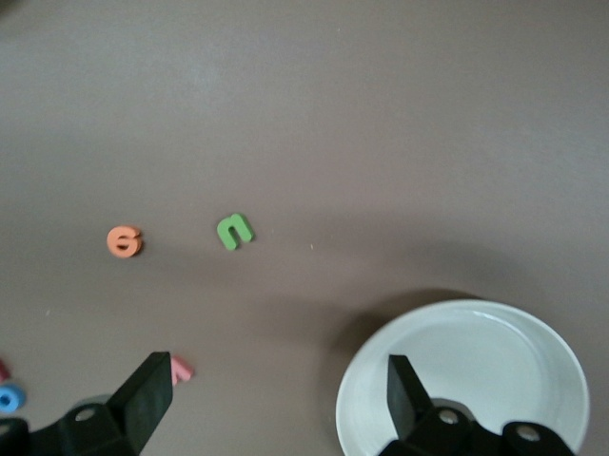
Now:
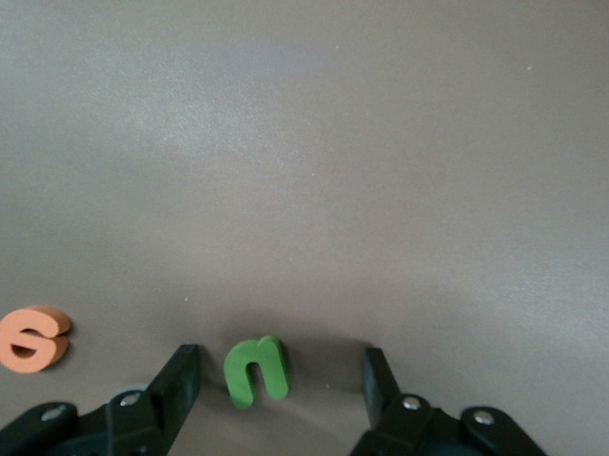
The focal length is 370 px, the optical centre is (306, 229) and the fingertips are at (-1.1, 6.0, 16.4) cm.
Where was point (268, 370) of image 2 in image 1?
[239, 229]
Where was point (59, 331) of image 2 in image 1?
[136, 234]
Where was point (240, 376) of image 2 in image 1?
[226, 234]
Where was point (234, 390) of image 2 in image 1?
[225, 241]
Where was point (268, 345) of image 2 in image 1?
[237, 217]
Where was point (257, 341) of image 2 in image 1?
[231, 216]
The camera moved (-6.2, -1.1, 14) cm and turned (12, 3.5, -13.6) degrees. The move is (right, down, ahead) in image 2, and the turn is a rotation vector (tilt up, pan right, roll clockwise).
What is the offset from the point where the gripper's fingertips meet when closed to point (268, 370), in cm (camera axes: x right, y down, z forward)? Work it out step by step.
In image 1: (239, 229)
Lens distortion: small
Without the rotation = (239, 229) rotated by (-12, -3.5, 13.6) degrees = (207, 288)
Shift in y = 288 - 370 = -82 px
Pixels from centre = 288 - 229 = 59 px
Depth = (focal length · move down - pixels from centre · move ahead) / shift = (370 · (-1.1) - 59 · 14) / (-82) = (-407 - 826) / (-82) = -1233 / (-82) = 15.0 cm
Right of the camera = (x - centre x) · depth / focal length = (268 - 306) · 15.0 / 370 = -1.5 cm
Down from the camera = (y - centre y) · depth / focal length = (370 - 229) · 15.0 / 370 = 5.7 cm
Offset = (right, down, depth) - fingertips = (-1.5, 5.7, 15.0) - (-1.1, 6.0, 16.4) = (-0.4, -0.3, -1.4) cm
Between the fingers? yes
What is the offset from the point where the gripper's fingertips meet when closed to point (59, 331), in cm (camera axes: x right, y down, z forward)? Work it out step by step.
In image 1: (136, 234)
Lens distortion: small
Without the rotation = (136, 234) rotated by (-12, -3.5, 13.6) degrees = (100, 268)
Shift in y = 268 - 331 = -63 px
Pixels from centre = 268 - 229 = 39 px
Depth = (focal length · move down - pixels from centre · move ahead) / shift = (370 · (-1.1) - 39 · 14) / (-63) = (-407 - 546) / (-63) = -953 / (-63) = 15.1 cm
Right of the camera = (x - centre x) · depth / focal length = (59 - 306) · 15.1 / 370 = -10.1 cm
Down from the camera = (y - centre y) · depth / focal length = (331 - 229) · 15.1 / 370 = 4.2 cm
Offset = (right, down, depth) - fingertips = (-10.1, 4.2, 15.1) - (-1.1, 6.0, 16.4) = (-9.0, -1.8, -1.3) cm
Between the fingers? no
